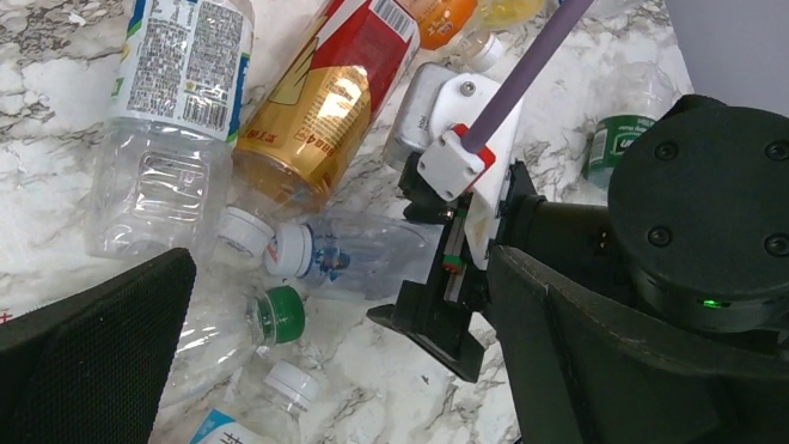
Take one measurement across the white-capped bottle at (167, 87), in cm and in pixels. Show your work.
True span ≈ 6.0 cm
Edges: (116, 79), (241, 101)
Span in pixels = √((241 - 116)² + (101 - 79)²) = 127 px
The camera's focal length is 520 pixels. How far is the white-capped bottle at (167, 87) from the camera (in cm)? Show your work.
Depth = focal length × true span / span in pixels = 520 × 6.0 / 127 = 24.6 cm
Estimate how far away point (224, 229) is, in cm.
28.2
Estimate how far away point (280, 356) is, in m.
0.331
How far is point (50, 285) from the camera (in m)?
0.271
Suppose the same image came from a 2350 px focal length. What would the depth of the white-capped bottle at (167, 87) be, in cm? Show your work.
Depth = focal length × true span / span in pixels = 2350 × 6.0 / 127 = 111.0 cm
